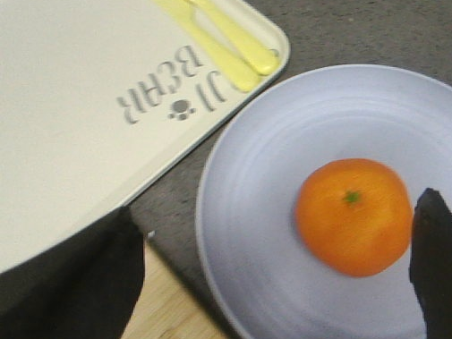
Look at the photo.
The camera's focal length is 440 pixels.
How wide is the orange near column 353, row 209 where the fingers would close on it? Measure in millimetres. Roughly is fine. Number only.
Answer: 67
